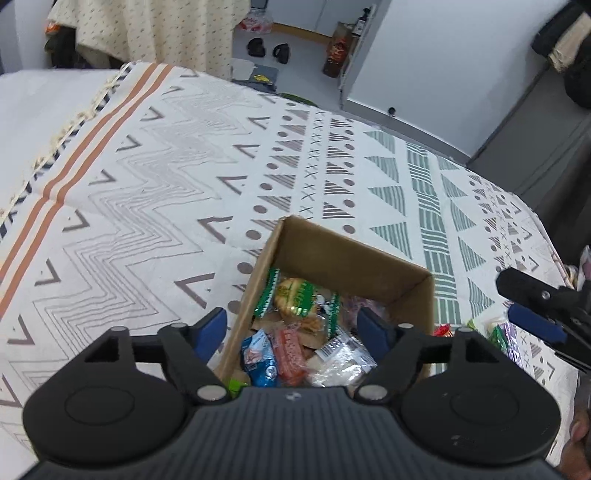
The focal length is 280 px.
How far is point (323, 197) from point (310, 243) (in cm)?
16.2

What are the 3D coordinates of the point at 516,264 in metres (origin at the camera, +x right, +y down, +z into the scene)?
(0.478, 0.038, 0.441)

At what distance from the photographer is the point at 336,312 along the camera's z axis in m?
0.276

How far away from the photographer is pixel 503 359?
0.063 m

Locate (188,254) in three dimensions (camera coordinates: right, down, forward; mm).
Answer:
(-117, 9, 296)

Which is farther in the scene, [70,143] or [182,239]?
[70,143]

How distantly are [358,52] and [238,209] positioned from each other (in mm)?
1435

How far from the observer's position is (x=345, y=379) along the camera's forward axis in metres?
0.227

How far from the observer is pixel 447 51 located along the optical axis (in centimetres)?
95.6

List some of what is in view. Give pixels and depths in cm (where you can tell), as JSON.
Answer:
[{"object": "clear packet", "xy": [338, 356]}, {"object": "cardboard box", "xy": [355, 255], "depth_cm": 24.6}]

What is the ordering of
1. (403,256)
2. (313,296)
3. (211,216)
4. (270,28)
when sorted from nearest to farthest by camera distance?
(313,296) → (211,216) → (403,256) → (270,28)

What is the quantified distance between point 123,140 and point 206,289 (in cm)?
30.5

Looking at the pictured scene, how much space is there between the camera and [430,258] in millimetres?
389

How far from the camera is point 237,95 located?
1.594ft

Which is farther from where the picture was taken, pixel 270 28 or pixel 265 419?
pixel 270 28

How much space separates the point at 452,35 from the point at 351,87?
0.654 m

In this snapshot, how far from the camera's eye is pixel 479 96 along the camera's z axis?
1.104 metres

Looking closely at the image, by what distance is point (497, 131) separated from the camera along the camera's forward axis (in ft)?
3.997
